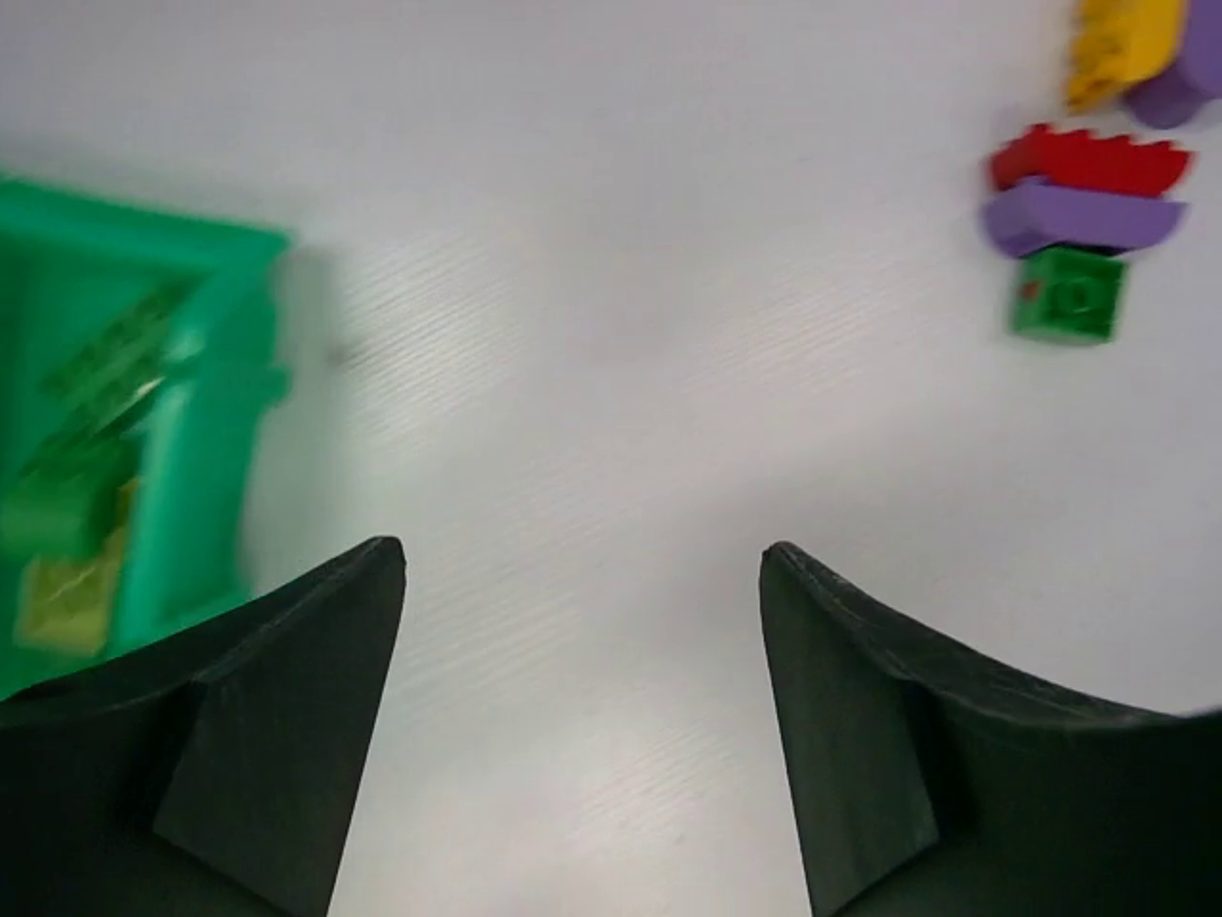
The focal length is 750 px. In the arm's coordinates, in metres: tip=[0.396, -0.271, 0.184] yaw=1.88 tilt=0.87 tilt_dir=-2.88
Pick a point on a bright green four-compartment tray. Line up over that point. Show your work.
Bright green four-compartment tray: at (142, 377)
Spot straight below the gripper: (568, 505)
Error right in the picture ~ -0.166 m
Error up in the picture ~ 0.050 m
Picture right, in the arm's axes = (cos(yaw), sin(yaw)) = (cos(1.88), sin(1.88)) = (-0.304, 0.953)
Picture up, in the arm's axes = (-sin(yaw), cos(yaw)) = (-0.953, -0.304)
Move = error right * picture right + error up * picture up = -0.166 * (-0.304, 0.953) + 0.050 * (-0.953, -0.304) = (0.003, -0.173) m
Target = tip + move = (0.396, -0.271) + (0.003, -0.173) = (0.399, -0.444) m
Length of the move = sqrt(0.003**2 + (-0.173)**2) = 0.173 m
Lined up before moving (within 0.02 m)? 0.173 >= 0.02, so no
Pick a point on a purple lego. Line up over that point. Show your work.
Purple lego: at (1028, 218)
Spot straight below the gripper: (568, 505)
Error right in the picture ~ 0.171 m
Error up in the picture ~ 0.111 m
Picture right, in the arm's axes = (cos(yaw), sin(yaw)) = (cos(1.88), sin(1.88)) = (-0.304, 0.953)
Picture up, in the arm's axes = (-sin(yaw), cos(yaw)) = (-0.953, -0.304)
Move = error right * picture right + error up * picture up = 0.171 * (-0.304, 0.953) + 0.111 * (-0.953, -0.304) = (-0.158, 0.129) m
Target = tip + move = (0.396, -0.271) + (-0.158, 0.129) = (0.238, -0.142) m
Length of the move = sqrt((-0.158)**2 + 0.129**2) = 0.204 m
Lined up before moving (within 0.02 m)? 0.204 >= 0.02, so no
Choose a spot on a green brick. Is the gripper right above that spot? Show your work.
Green brick: at (1066, 297)
Spot straight below the gripper: (568, 505)
Error right in the picture ~ 0.193 m
Error up in the picture ~ 0.083 m
Picture right, in the arm's axes = (cos(yaw), sin(yaw)) = (cos(1.88), sin(1.88)) = (-0.304, 0.953)
Picture up, in the arm's axes = (-sin(yaw), cos(yaw)) = (-0.953, -0.304)
Move = error right * picture right + error up * picture up = 0.193 * (-0.304, 0.953) + 0.083 * (-0.953, -0.304) = (-0.138, 0.159) m
Target = tip + move = (0.396, -0.271) + (-0.138, 0.159) = (0.258, -0.112) m
Length of the move = sqrt((-0.138)**2 + 0.159**2) = 0.211 m
Lined up (within 0.02 m)? 0.211 >= 0.02, so no
